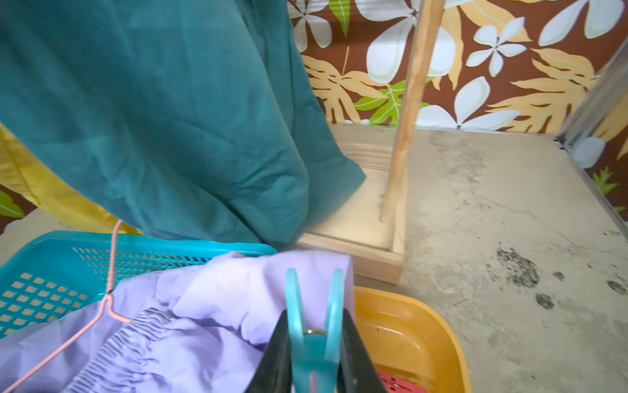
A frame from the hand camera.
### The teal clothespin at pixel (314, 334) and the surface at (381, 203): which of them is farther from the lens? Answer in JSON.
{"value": "surface at (381, 203)"}

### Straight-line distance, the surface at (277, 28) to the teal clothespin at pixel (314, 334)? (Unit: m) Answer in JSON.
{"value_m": 0.366}

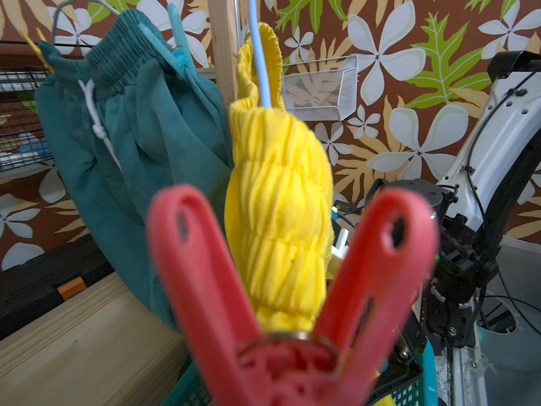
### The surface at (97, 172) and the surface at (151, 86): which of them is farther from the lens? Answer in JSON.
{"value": "surface at (97, 172)"}

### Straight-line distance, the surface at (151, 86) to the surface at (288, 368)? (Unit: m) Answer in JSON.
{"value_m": 0.220}

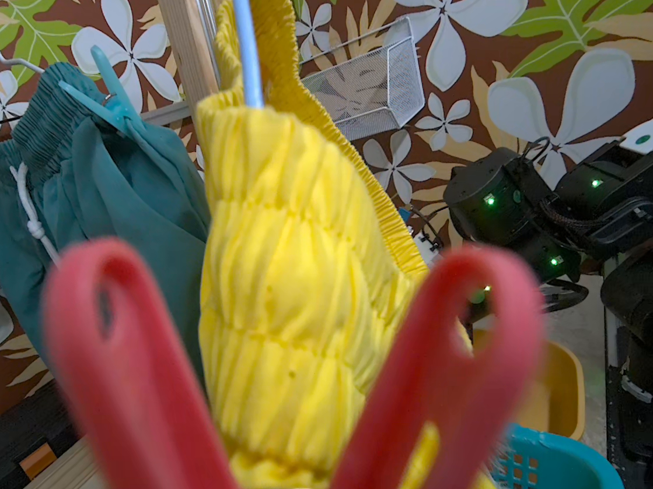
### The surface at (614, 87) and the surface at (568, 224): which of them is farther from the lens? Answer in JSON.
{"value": "surface at (614, 87)"}

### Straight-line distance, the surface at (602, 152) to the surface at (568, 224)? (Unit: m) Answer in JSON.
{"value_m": 0.079}

